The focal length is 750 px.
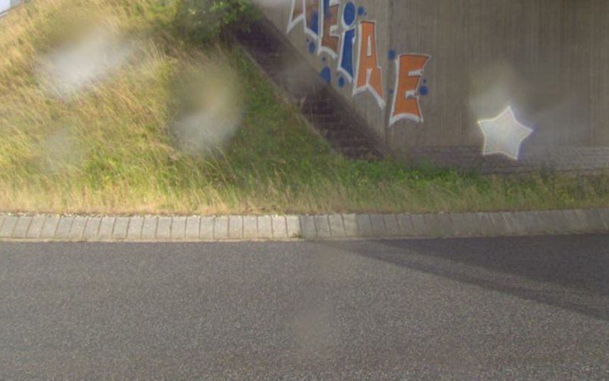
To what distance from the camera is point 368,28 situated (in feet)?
52.9

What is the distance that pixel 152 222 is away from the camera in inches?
365

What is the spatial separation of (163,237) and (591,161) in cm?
1310

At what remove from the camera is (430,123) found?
16365 millimetres

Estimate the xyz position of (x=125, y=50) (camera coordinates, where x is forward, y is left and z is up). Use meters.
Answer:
(16.98, 4.16, 3.14)

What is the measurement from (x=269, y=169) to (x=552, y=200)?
197 inches

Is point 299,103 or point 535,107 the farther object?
point 535,107

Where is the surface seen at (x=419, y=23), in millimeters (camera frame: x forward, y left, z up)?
(16038, -2457, 3483)

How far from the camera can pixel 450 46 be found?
54.3ft

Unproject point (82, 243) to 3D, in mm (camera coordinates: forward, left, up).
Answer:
(8966, 2676, -616)

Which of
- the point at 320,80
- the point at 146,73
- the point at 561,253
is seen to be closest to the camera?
the point at 561,253

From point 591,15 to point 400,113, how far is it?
6.83m

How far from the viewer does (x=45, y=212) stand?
10341mm

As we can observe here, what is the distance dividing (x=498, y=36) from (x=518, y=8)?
0.99 m

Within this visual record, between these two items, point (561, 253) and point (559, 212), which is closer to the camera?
point (561, 253)

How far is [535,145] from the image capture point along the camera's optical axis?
18.3 meters

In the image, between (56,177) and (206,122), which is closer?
(56,177)

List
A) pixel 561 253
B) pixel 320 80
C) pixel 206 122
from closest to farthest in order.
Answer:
pixel 561 253, pixel 206 122, pixel 320 80

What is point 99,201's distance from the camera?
1029cm

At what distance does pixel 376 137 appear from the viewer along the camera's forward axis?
16.0 metres

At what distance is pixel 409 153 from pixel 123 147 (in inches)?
232

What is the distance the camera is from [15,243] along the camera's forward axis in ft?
29.6

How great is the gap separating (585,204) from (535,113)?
25.5 ft
